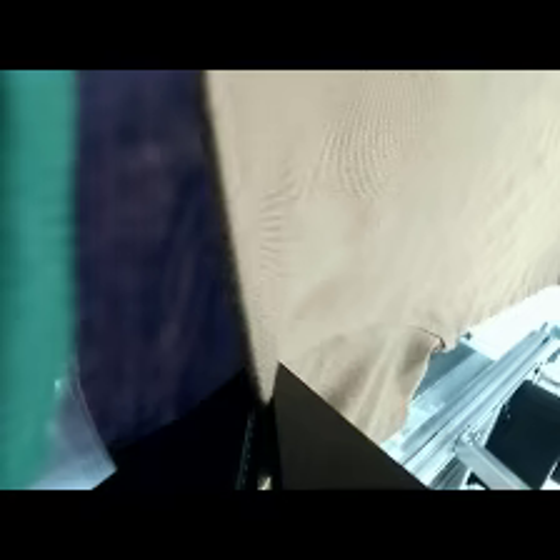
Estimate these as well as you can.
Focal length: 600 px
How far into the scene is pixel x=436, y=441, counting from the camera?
Estimated at 53.1 centimetres.

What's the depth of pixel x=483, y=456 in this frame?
53.0 centimetres from the camera.

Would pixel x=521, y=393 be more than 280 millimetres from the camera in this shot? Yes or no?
Yes

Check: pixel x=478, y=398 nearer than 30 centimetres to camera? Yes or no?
No

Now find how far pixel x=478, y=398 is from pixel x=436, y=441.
Approximately 9.7 centimetres.

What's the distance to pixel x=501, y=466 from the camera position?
52.6 centimetres from the camera.

